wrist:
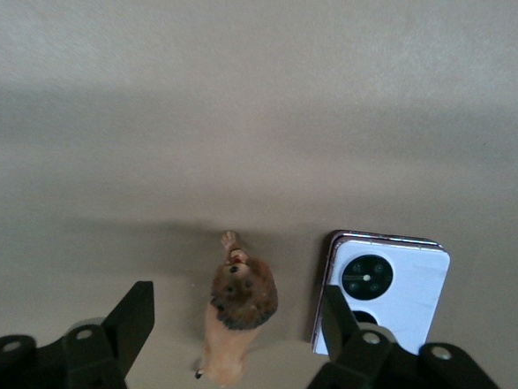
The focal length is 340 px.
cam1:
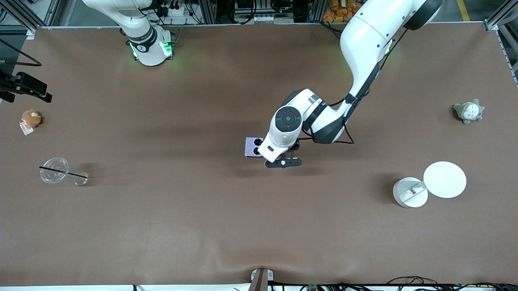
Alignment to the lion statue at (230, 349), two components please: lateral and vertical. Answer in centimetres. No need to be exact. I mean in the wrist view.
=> Left 0 centimetres, then down 3 centimetres
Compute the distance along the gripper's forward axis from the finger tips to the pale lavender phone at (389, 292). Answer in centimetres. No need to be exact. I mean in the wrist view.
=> 5 centimetres
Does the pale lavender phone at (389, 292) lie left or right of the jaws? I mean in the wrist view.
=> Right
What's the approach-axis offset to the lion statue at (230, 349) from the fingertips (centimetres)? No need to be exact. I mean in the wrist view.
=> 1 centimetre
